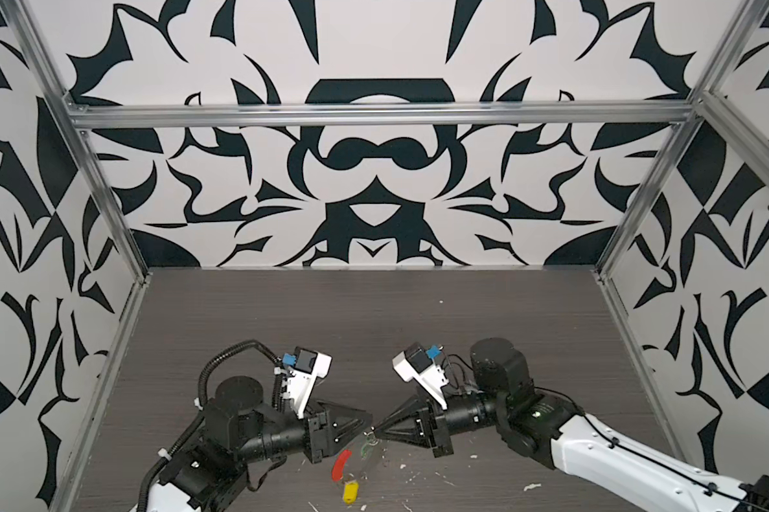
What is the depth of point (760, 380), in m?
0.80
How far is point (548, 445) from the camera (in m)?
0.58
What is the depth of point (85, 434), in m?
1.00
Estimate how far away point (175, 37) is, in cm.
85.3
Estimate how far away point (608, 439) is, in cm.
54.8
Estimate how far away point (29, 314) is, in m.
0.86
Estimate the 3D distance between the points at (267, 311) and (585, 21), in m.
0.86
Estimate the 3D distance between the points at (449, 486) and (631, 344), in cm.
59.4
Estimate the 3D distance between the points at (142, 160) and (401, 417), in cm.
78.8
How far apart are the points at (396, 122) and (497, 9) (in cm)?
24.9
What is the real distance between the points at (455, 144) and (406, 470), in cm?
66.4
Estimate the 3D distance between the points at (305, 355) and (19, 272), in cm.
55.4
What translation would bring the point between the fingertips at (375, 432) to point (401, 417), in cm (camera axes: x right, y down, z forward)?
3.6, -2.5, -2.1
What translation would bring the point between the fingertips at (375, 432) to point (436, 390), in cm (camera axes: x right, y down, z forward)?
8.4, -6.3, -2.3
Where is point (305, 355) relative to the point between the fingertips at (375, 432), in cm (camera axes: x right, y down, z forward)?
-9.5, -11.4, -4.9
